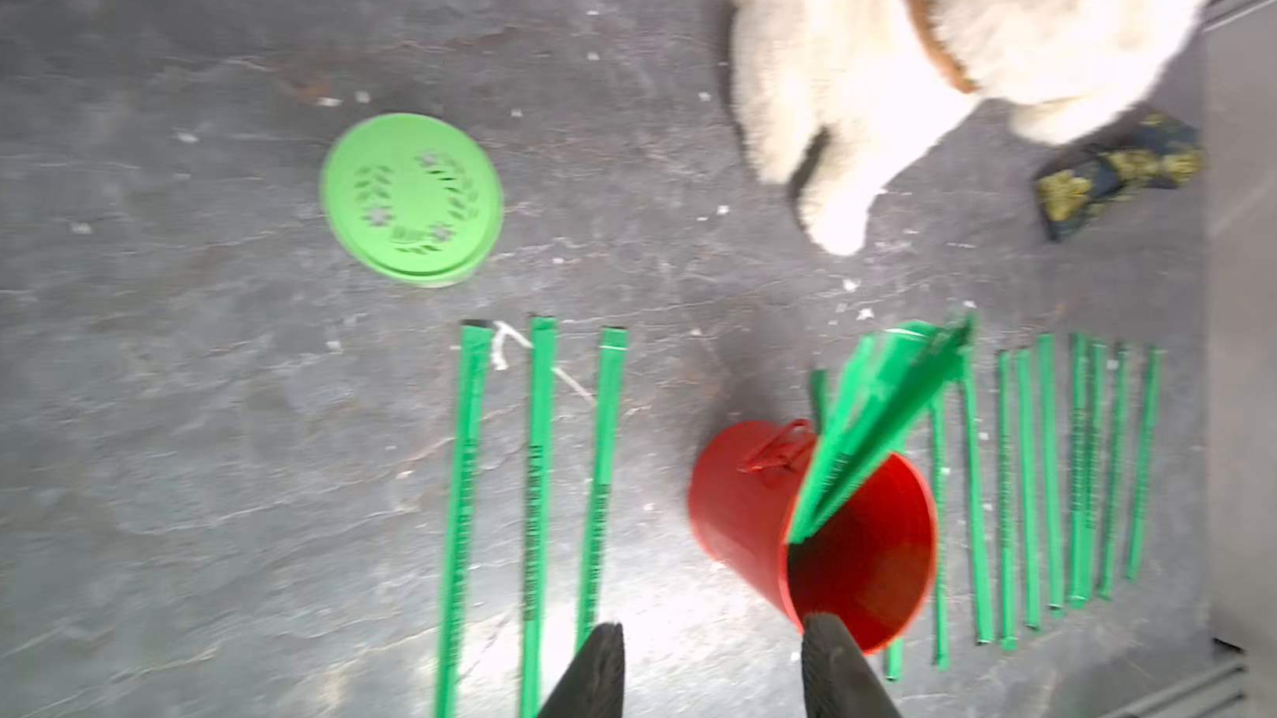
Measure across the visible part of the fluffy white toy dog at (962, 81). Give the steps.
True size ~ 20.6 cm
Edge pixels: (734, 81), (1154, 81)
Size in pixels = 1154 - 734 = 420 px
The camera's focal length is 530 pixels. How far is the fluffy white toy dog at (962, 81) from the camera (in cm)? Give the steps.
Distance = focal length * true size / size in pixels = 530 * 20.6 / 420 = 26.0 cm
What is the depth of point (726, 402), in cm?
34.2
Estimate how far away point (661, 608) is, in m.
0.32
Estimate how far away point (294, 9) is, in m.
0.25
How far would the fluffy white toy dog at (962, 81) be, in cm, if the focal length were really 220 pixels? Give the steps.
Distance = focal length * true size / size in pixels = 220 * 20.6 / 420 = 10.8 cm
